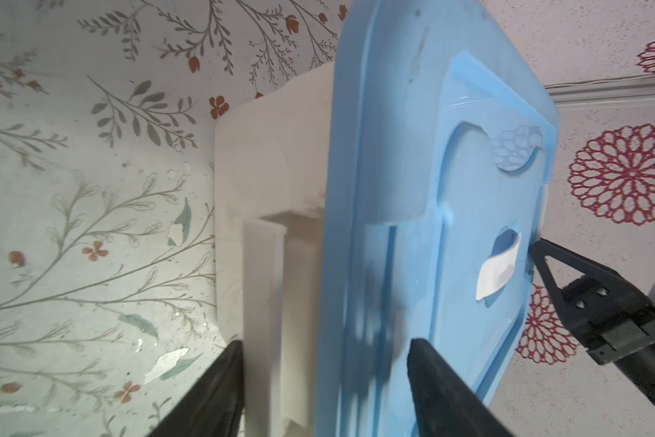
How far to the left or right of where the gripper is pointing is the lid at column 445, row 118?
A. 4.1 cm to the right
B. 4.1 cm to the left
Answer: A
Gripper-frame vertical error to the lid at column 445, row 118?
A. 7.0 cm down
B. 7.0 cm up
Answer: B
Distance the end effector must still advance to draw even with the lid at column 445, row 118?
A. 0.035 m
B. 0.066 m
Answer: A
